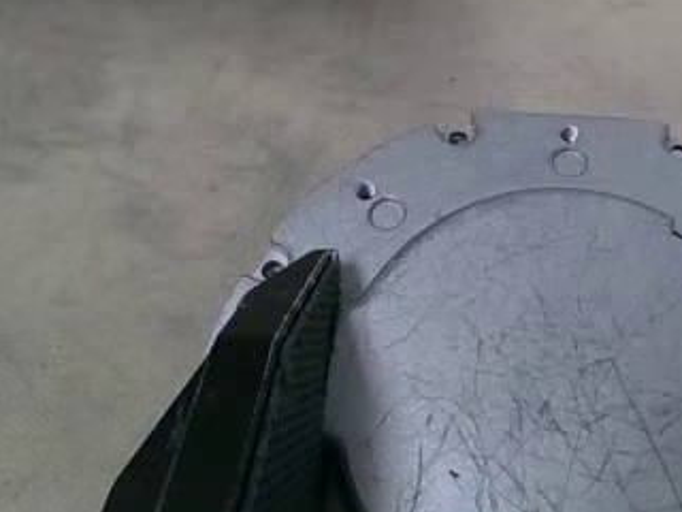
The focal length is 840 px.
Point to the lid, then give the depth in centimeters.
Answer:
(574,391), 9.1 centimeters

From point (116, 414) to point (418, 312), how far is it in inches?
2.31

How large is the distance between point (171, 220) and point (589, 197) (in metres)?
0.077

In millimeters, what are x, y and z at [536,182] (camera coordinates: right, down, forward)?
(25, -10, 108)

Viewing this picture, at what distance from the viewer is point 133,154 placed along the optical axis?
0.525ft

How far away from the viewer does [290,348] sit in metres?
0.086

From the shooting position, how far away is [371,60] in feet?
0.548

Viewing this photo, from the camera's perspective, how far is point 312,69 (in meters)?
0.167

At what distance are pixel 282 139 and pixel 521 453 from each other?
0.287 ft

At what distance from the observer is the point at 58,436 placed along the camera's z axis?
0.135m

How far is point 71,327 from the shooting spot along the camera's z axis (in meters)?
0.144

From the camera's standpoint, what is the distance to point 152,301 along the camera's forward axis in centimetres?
14.5

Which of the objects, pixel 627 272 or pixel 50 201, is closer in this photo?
pixel 627 272

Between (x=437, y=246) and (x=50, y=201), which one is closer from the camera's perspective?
(x=437, y=246)

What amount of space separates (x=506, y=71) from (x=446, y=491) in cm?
9.9

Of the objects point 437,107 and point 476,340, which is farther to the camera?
point 437,107

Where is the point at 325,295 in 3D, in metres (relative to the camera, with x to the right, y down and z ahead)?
(-0.002, 0.004, 0.099)

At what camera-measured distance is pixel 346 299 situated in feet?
0.339
